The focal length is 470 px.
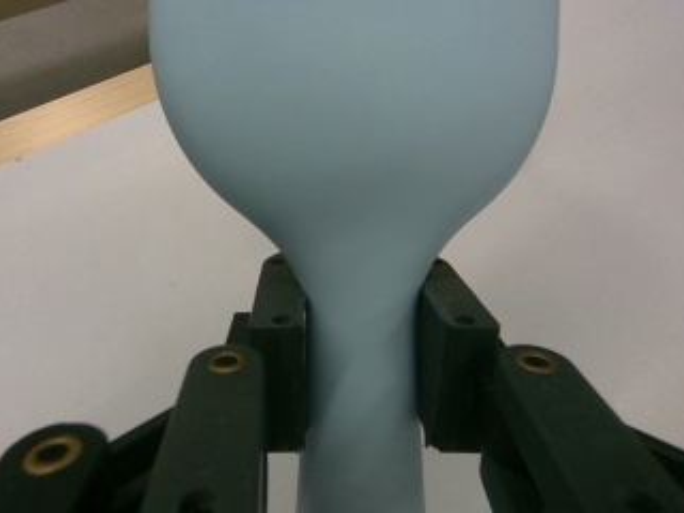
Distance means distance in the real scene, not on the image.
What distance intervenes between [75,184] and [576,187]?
0.992 ft

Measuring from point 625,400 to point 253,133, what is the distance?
19.8 centimetres

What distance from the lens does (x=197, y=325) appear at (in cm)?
22.0

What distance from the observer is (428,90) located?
2.60 inches

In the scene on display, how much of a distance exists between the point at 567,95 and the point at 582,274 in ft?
0.516

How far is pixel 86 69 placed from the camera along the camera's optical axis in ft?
5.397

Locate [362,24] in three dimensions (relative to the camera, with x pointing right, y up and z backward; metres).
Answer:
(0.003, 0.031, -0.062)

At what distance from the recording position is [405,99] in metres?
0.066

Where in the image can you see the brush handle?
[364, 364]

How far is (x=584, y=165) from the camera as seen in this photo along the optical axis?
0.932ft

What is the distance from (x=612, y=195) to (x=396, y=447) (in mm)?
244

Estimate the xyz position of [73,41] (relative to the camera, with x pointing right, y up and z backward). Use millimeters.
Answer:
(-1064, 853, -1766)

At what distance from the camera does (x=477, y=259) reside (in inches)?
9.53

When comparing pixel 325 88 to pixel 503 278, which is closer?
pixel 325 88

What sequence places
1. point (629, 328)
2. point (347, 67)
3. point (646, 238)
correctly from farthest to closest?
point (646, 238) → point (629, 328) → point (347, 67)

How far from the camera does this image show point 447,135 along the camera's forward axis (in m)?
0.069

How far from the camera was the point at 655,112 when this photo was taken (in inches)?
12.36

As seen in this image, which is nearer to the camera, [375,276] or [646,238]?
[375,276]
